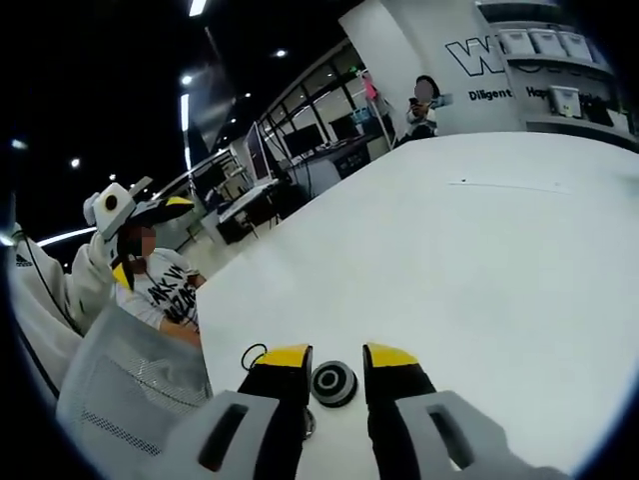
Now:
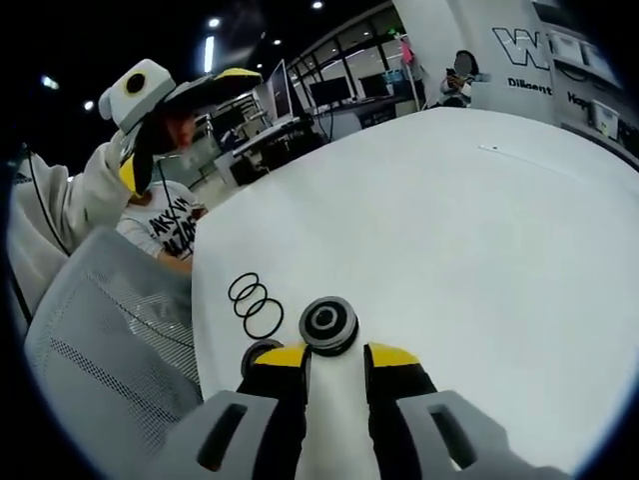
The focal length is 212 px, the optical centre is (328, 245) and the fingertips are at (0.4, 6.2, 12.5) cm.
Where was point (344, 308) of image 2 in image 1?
[344, 370]
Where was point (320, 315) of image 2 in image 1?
[325, 378]
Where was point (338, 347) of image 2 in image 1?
[340, 401]
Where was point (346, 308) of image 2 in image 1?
[346, 370]
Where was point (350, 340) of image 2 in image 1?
[351, 395]
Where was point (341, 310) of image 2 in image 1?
[342, 372]
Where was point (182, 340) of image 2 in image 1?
[195, 403]
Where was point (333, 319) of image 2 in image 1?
[335, 380]
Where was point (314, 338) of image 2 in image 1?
[320, 394]
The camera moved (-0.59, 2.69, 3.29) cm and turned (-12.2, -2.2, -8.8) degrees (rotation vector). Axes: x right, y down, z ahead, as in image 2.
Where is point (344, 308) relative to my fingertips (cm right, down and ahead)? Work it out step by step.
Same point in image 1: (344, 370)
Lens distortion: too large to triangulate
Estimated depth ≈ 14.3 cm
Right of the camera ≈ 1.1 cm
Down from the camera ≈ 4.4 cm
From the fingertips = (right, down, depth) - fingertips = (1.1, 4.4, 14.3) - (0.4, 6.2, 12.5) = (0.7, -1.8, 1.8) cm
Between the fingers? no
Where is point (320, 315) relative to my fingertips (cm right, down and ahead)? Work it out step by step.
Same point in image 1: (325, 378)
Lens distortion: too large to triangulate
Estimated depth ≈ 14.5 cm
Right of the camera ≈ -0.6 cm
Down from the camera ≈ 5.0 cm
From the fingertips = (right, down, depth) - fingertips = (-0.6, 5.0, 14.5) - (0.4, 6.2, 12.5) = (-1.0, -1.2, 2.0) cm
Between the fingers? no
